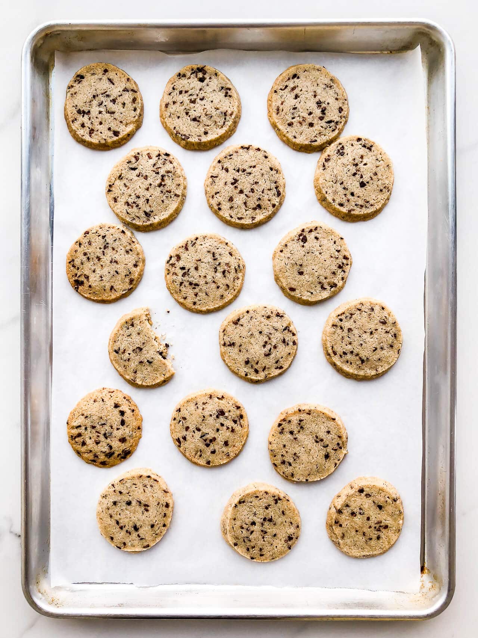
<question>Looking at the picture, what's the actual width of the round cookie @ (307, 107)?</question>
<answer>0.062 m</answer>
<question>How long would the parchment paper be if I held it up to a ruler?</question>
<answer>0.408 m</answer>
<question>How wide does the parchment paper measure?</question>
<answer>0.284 m</answer>
